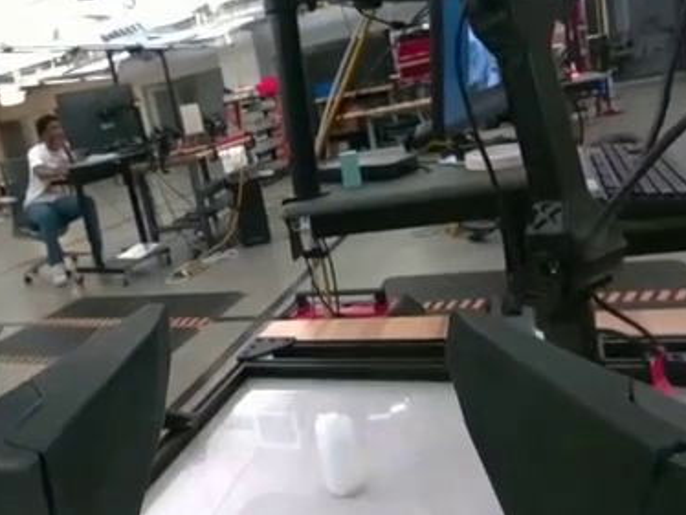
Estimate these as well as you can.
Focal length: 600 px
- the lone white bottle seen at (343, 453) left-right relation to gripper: right
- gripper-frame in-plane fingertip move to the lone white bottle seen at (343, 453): right 6 centimetres, then down 29 centimetres
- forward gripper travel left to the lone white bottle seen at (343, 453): 30 centimetres
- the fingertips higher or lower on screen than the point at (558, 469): higher
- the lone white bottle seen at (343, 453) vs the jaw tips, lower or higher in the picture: lower
